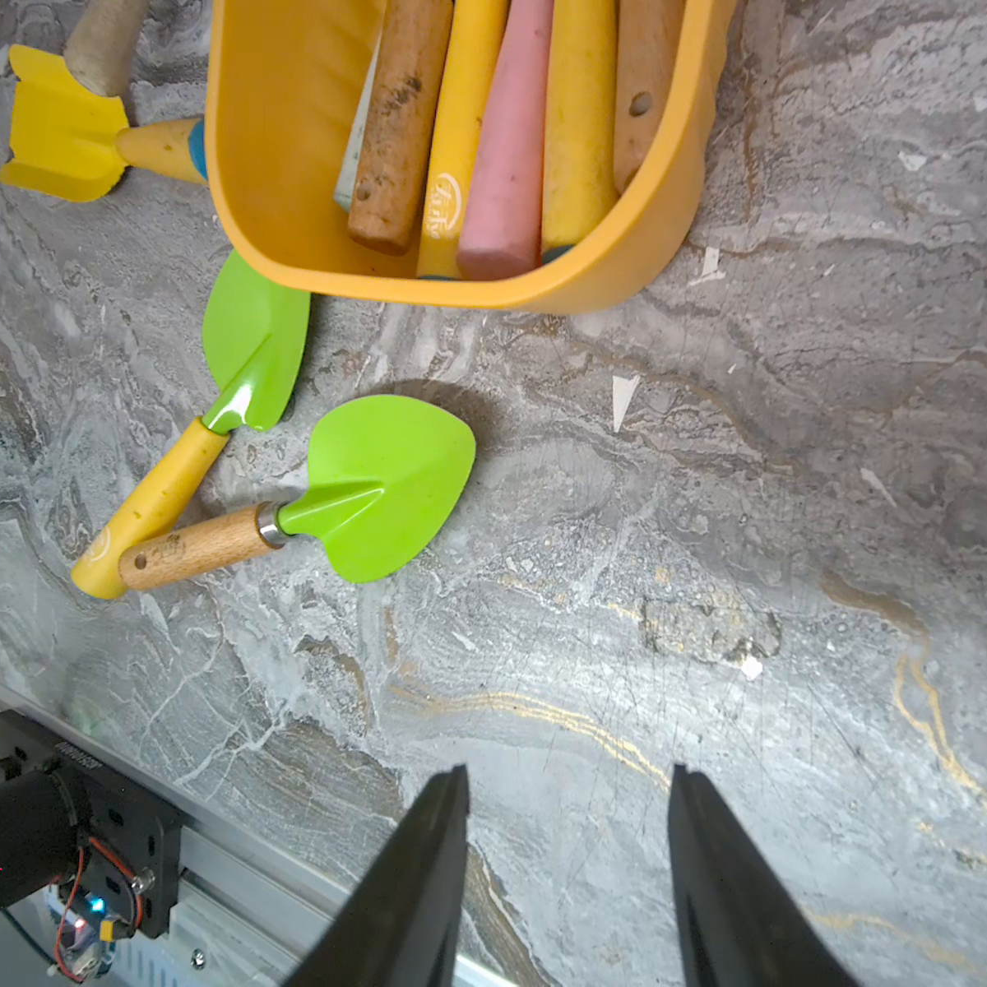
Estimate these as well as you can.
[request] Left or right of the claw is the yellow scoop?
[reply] For alignment with the yellow scoop, the direction of travel is left.
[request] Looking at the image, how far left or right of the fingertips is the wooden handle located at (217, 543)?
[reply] The lateral offset of the wooden handle located at (217, 543) from the gripper fingertips is 16.4 centimetres to the left.
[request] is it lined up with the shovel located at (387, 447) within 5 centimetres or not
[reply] no
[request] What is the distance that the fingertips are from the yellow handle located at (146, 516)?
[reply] Straight-line range from the fingertips to the yellow handle located at (146, 516): 27.6 centimetres.
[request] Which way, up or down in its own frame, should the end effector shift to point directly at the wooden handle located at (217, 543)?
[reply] In the tool frame, the vertical direction toward the wooden handle located at (217, 543) is down.
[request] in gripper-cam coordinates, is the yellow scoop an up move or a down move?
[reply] In my own camera frame, to point at the yellow scoop I have to go up.
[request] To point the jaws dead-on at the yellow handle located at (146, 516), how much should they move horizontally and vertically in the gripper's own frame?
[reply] The sideways and vertical offset from the gripper's axis to the yellow handle located at (146, 516) is 21.1 centimetres to the left and 4.5 centimetres down.
